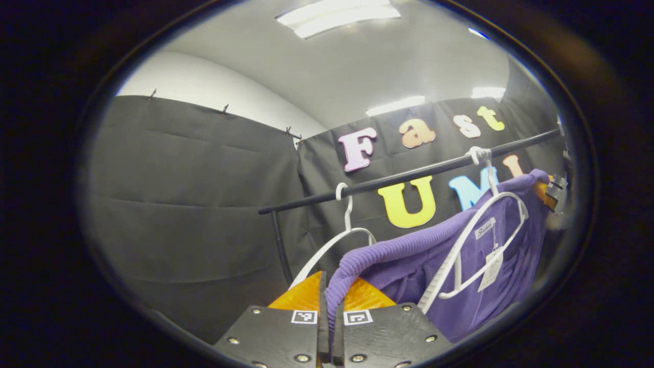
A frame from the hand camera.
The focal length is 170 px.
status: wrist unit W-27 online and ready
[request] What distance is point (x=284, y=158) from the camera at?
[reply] 137.4 centimeters
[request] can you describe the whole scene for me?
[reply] a gripper with orange fingers and black-and-white markers is at the bottom of a round, fisheye view, close to a purple ribbed garment. a black rail with white hangers runs across in front of black curtains with colorful letters on them. above that there's a pale ceiling with bright lights.
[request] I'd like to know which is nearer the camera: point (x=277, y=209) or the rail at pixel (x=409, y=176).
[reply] The rail at pixel (x=409, y=176)
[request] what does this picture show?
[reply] it's a fisheye view of a gripper in front of a black clothes rack with white hangers and a purple garment.
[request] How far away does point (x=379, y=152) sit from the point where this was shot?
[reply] 115.5 centimeters
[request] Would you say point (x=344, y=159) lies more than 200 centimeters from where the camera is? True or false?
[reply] False
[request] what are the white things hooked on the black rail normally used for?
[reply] they're normally used for hanging up clothes.
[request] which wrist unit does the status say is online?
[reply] it's wrist unit W-27.
